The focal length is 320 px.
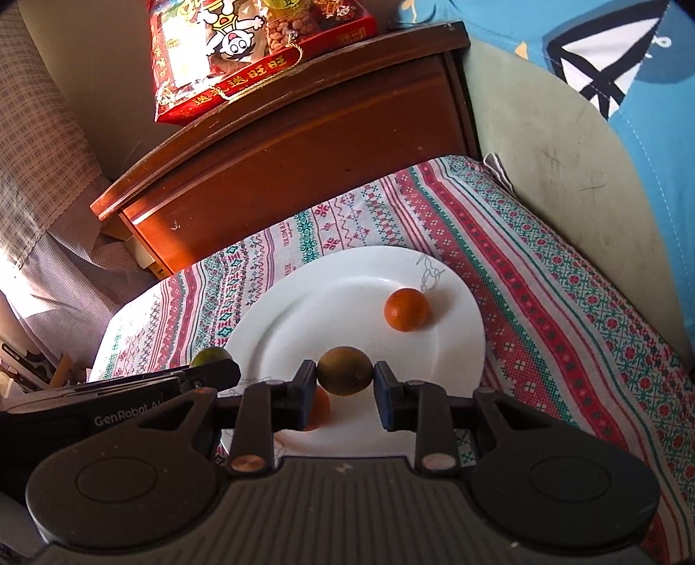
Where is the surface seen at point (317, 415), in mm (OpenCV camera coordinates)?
(-15, 72, 178)

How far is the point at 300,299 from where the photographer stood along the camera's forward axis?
274mm

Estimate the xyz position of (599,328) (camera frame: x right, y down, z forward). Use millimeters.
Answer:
(150, 21, 145)

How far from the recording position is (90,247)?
0.46 m

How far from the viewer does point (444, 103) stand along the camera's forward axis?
0.29m

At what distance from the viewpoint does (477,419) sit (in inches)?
3.08

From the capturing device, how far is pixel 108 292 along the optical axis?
0.51m

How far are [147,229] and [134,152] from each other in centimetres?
47.5

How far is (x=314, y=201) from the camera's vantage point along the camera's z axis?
36.4 cm

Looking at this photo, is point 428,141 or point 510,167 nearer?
point 510,167

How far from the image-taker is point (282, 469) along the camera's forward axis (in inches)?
2.14

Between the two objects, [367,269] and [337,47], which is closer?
[367,269]

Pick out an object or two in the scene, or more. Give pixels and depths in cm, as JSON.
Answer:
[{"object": "greenish-brown fruit", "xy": [345, 370], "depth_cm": 13.6}]

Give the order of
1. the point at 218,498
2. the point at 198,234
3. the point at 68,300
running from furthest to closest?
the point at 68,300 → the point at 198,234 → the point at 218,498

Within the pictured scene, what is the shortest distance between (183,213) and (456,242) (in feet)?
1.02

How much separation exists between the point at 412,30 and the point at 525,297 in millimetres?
260

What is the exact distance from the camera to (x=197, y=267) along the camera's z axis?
1.220 ft

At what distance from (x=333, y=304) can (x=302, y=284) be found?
3.8cm
